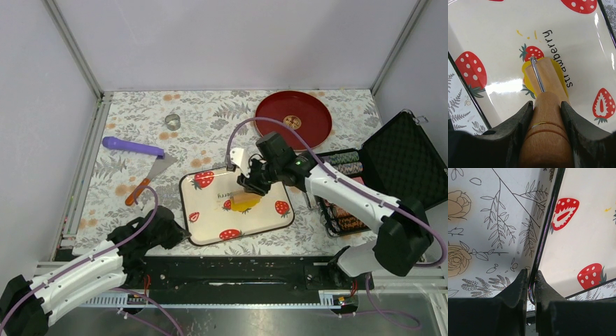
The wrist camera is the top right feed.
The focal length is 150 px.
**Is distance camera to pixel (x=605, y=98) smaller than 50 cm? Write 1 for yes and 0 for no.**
1

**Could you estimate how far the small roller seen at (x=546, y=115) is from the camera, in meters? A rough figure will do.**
Roughly 0.11 m.

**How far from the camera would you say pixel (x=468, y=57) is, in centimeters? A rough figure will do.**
Maybe 27 cm.

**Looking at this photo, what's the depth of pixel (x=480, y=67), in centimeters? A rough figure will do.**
It's roughly 27 cm from the lens.

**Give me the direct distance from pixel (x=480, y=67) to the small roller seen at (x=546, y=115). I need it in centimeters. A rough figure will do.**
My estimate is 20 cm.

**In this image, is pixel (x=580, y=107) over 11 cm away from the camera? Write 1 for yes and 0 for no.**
1

